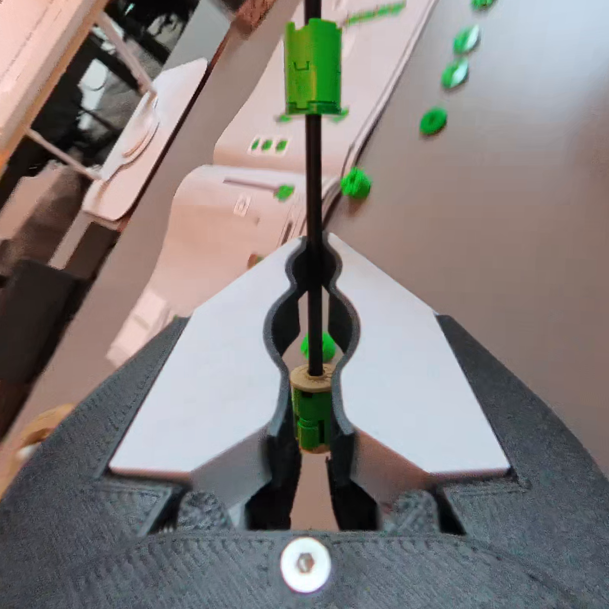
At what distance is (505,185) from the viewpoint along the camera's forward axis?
0.19 meters

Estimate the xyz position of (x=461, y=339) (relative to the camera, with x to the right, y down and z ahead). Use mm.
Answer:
(34, 7, 88)

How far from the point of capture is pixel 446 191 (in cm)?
21.3

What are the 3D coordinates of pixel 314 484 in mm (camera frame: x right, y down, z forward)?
(6, 85, 206)

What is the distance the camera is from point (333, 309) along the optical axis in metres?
0.10

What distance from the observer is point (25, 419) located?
44.0 centimetres

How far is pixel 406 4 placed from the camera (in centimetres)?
28.7

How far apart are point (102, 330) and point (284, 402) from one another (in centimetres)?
38.0

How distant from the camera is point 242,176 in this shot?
320 millimetres

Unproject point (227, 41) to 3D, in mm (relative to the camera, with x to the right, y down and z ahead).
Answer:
(-92, -321, 486)

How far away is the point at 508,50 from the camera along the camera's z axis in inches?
8.55

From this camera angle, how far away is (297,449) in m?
0.22

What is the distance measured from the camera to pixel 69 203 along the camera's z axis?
3220 mm
